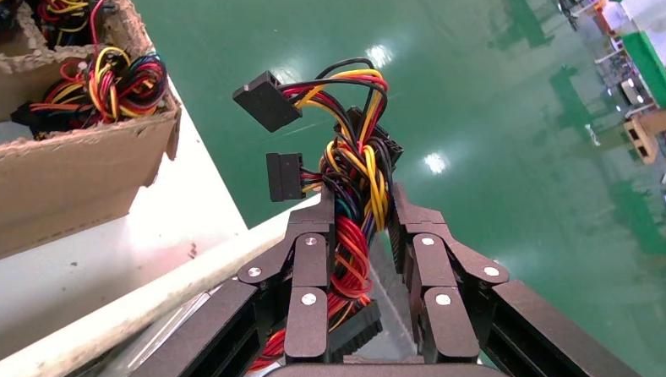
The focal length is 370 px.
nearer to lens (pixel (475, 304) / pixel (127, 278)): Pixel (475, 304).
pixel (332, 182)/pixel (42, 219) closer to camera: Pixel (332, 182).
depth at pixel (27, 237): 38.5 centimeters.
est. distance pixel (332, 182) to pixel (246, 303): 6.5 centimeters.
pixel (242, 299)–pixel (42, 219) distance: 37.9 centimeters.
pixel (242, 299) distance from lens: 8.8 centimeters.
pixel (246, 303) z distance from camera: 8.8 centimeters.
